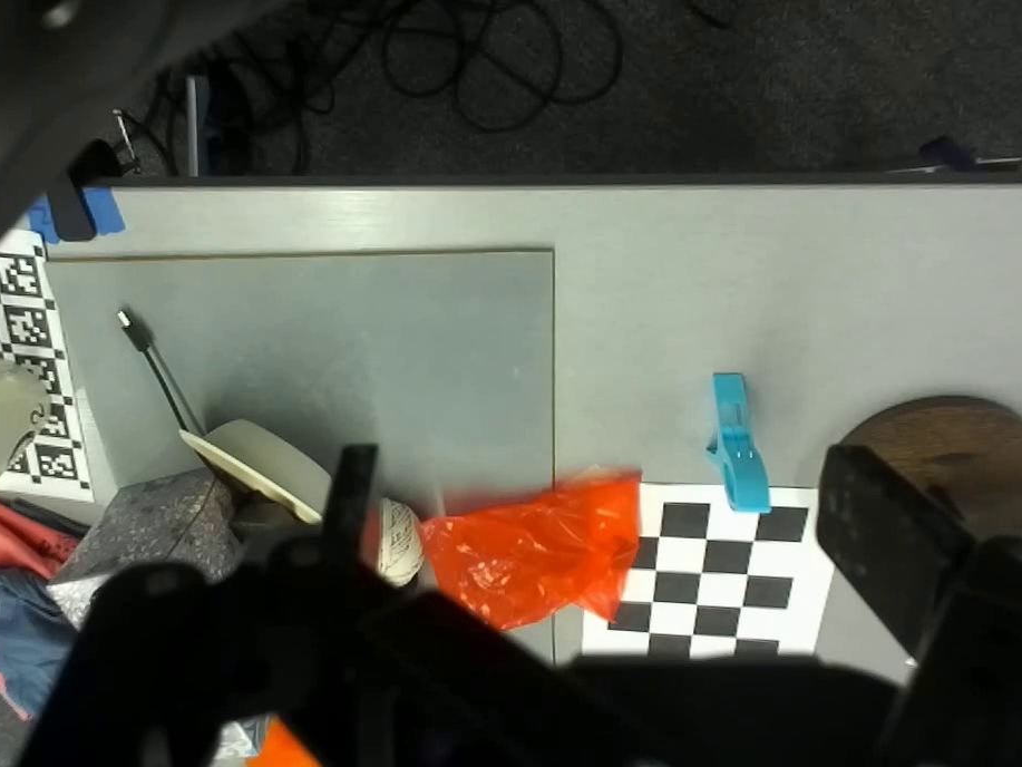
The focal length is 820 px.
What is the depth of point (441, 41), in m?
1.290
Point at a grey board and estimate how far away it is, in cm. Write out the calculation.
Position in the image: (362, 347)
Opposite edges: (87, 391), (552, 381)
Apparent size = √((552 - 87)² + (391 - 381)²) = 465 px
Real size ≈ 41.9 cm
Distance = focal length · real size / apparent size = 820 · 41.9 / 465 = 73.9 cm
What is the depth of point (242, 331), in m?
0.693
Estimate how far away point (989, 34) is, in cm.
119.2
